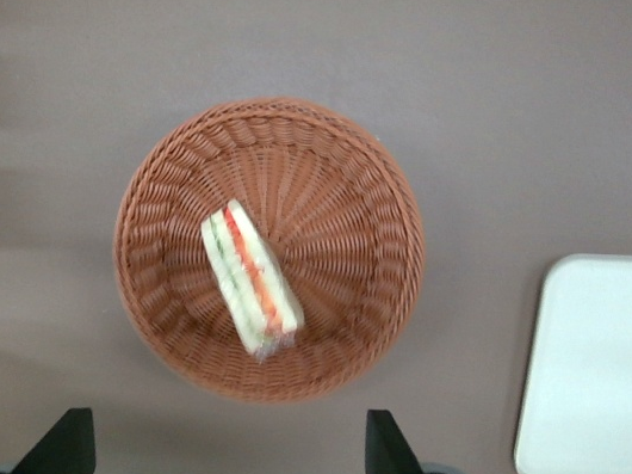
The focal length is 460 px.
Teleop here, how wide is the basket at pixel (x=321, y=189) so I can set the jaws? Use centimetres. Close to 29.2 cm.
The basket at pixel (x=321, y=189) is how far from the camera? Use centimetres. It's 46.4 cm away.
